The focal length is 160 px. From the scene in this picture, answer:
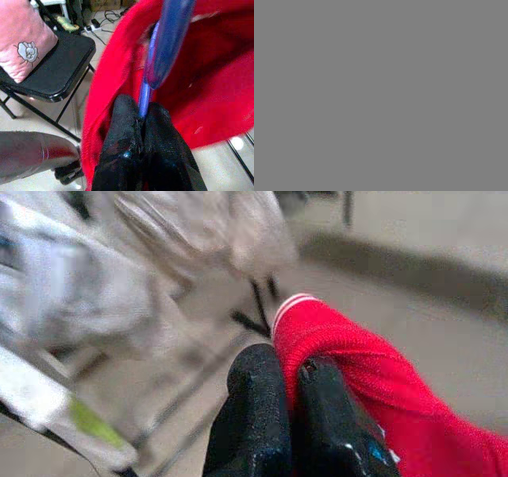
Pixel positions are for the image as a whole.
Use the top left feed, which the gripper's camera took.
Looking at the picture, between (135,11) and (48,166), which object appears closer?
(135,11)

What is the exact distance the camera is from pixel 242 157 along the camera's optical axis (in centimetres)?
83.3

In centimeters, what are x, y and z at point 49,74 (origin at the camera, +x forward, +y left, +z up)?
(67.3, 32.0, 8.0)

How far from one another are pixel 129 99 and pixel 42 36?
0.732 m

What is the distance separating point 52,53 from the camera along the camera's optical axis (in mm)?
748

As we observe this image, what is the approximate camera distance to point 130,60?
90mm

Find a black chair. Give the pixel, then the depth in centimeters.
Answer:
(52, 60), 72.3 centimeters

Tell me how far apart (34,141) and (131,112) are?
0.344m

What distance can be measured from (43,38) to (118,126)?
752 mm

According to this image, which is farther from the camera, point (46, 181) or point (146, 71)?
point (46, 181)

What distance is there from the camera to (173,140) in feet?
0.201

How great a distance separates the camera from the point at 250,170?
79.6 cm

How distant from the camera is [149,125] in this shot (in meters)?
0.071

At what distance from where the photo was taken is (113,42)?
79mm

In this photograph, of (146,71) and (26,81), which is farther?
(26,81)

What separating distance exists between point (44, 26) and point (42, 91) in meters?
0.292

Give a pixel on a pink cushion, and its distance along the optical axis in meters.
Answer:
(24, 44), 0.605 meters

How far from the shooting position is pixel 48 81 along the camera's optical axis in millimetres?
649

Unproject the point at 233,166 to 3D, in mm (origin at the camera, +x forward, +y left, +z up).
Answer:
(796, -542, -368)
